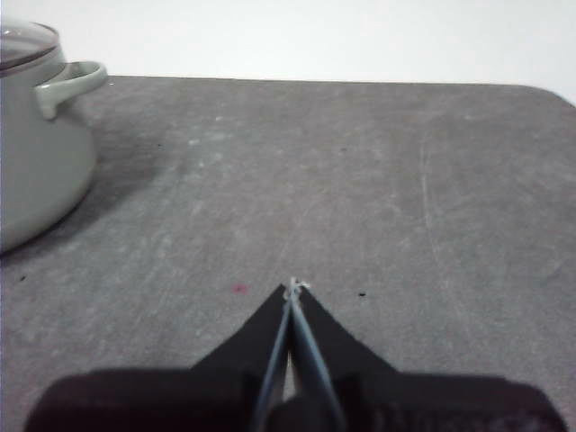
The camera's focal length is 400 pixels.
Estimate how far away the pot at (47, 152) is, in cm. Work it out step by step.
Real size ≈ 15.7 cm
Edge pixels: (53, 30), (53, 222)
Size in pixels = 222 − 30 = 192 px
Depth = focal length × real size / size in pixels = 400 × 15.7 / 192 = 32.7 cm
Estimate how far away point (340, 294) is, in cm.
29.6
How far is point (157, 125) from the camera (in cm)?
54.7
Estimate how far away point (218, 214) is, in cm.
37.8
